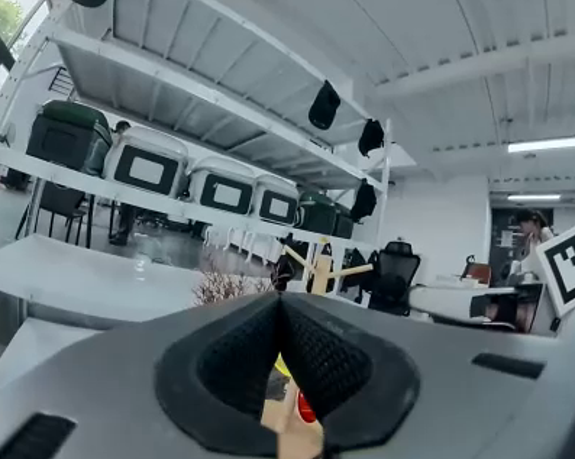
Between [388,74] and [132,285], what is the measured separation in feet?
9.512

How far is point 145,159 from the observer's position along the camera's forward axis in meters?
0.703

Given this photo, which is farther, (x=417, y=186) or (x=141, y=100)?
(x=417, y=186)

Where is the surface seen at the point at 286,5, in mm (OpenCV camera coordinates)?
(17, -1926, 1288)

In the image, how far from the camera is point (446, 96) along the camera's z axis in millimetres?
1993

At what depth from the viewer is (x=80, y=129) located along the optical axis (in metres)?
0.527

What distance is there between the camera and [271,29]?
4.448ft

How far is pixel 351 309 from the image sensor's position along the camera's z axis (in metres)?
0.098

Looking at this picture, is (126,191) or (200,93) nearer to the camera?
(126,191)

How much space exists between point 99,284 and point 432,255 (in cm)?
504.8

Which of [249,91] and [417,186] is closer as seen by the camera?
[249,91]

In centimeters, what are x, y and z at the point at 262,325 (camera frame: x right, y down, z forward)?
(-1.1, 4.5, 10.0)

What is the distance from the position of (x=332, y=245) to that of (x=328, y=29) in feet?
6.463

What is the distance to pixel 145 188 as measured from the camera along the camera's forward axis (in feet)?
2.368

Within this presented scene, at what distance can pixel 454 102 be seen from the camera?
80.44 inches

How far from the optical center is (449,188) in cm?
404.6

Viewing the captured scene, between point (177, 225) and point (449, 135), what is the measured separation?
19.123 ft

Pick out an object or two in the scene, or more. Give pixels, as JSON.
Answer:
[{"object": "red cup", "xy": [306, 406]}]
